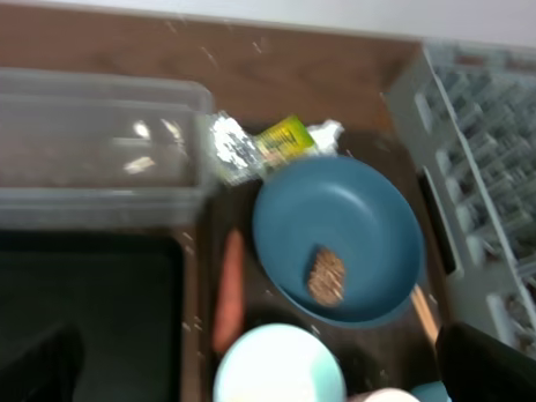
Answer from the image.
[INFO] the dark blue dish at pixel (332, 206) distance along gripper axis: 36 centimeters
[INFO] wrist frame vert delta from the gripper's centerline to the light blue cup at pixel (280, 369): Down by 23 centimeters
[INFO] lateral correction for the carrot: Left by 3 centimeters
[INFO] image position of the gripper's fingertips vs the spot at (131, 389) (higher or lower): Higher
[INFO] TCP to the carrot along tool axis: 22 centimeters
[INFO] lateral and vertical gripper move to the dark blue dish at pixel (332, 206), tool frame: Right by 9 centimeters, down by 14 centimeters
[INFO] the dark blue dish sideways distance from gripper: Right by 9 centimeters
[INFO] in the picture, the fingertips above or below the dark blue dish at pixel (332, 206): Below
